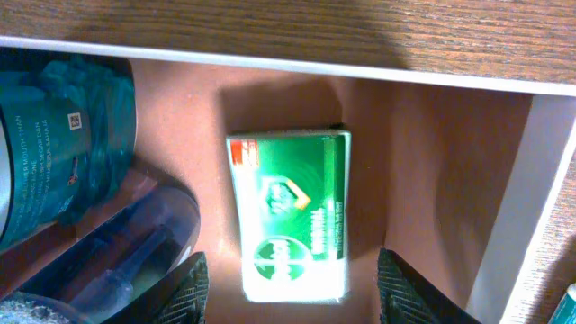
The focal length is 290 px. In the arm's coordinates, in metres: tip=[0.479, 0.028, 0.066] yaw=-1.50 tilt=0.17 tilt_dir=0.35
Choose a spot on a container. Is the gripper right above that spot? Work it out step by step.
Container: pixel (67, 103)
Where the gripper would land: (290, 209)
Gap right in the image ≈ -0.088 m
Gap up in the image ≈ 0.050 m
Image right, in the arm's axes = (cos(yaw), sin(yaw)) = (cos(-1.50), sin(-1.50)) = (0.071, -0.997)
Image up, in the arm's axes = (-sin(yaw), cos(yaw)) = (0.997, 0.071)
Move = gap right × image right + gap up × image up = -0.088 × (0.071, -0.997) + 0.050 × (0.997, 0.071) = (0.044, 0.091) m
New position = tip + move = (0.479, 0.028) + (0.044, 0.091) = (0.523, 0.119) m
Length of the move = √(0.044² + 0.091²) = 0.101 m
Lined up (within 0.02 m)? 0.101 ≥ 0.02, so no
